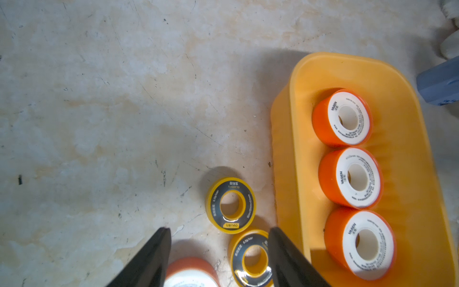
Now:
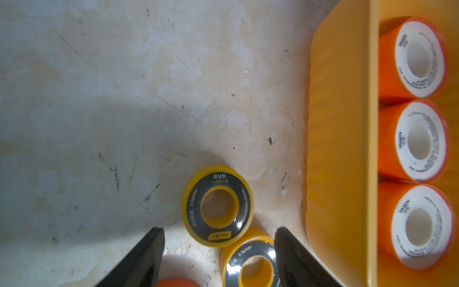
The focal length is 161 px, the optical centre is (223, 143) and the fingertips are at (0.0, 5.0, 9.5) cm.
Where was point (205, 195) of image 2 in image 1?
[223, 194]
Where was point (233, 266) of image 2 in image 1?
[239, 250]
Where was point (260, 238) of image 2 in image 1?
[259, 232]
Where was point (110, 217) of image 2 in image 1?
[157, 205]
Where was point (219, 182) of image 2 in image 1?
[233, 187]
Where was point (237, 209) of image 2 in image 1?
[244, 208]
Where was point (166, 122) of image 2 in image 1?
[200, 144]
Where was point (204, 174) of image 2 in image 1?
[223, 181]
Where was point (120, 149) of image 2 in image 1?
[169, 159]
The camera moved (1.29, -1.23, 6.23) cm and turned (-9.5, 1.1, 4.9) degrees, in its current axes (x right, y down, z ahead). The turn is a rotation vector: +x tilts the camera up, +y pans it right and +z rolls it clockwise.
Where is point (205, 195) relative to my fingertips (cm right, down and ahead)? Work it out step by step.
In image 1: (223, 194)
Lens distortion: small
With the camera's turn undone = (223, 194) rotated by (9.5, -1.1, -4.9) degrees = (223, 166)
Disparity in y = 166 - 195 = -29 px
Pixels from centre = 166 - 143 = 23 px
Depth = (focal length × move down - pixels from centre × move ahead) / disparity = (161 × (-1.23) - 23 × 6.23) / (-29) = (-198.03 - 143.29) / (-29) = -341.32 / (-29) = 11.8 cm
Right of the camera ≈ -1.3 cm
Down from the camera ≈ 3.5 cm
Offset = (right, down, depth) - fingertips = (-1.3, 3.5, 11.8) - (0.0, 5.0, 9.5) = (-1.3, -1.5, 2.3) cm
Between the fingers? no
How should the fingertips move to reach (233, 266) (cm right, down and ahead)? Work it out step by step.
In image 1: (239, 250)
Lens distortion: small
With the camera's turn undone = (239, 250) rotated by (9.5, -1.1, -4.9) degrees = (242, 213)
Disparity in y = 213 - 266 = -53 px
Pixels from centre = 213 - 143 = 70 px
Depth = (focal length × move down - pixels from centre × move ahead) / disparity = (161 × (-1.23) - 70 × 6.23) / (-53) = (-198.03 - 436.1) / (-53) = -634.13 / (-53) = 12.0 cm
Right of the camera ≈ 0.7 cm
Down from the camera ≈ 8.6 cm
Offset = (right, down, depth) - fingertips = (0.7, 8.6, 12.0) - (0.0, 5.0, 9.5) = (0.7, 3.6, 2.5) cm
Between the fingers? no
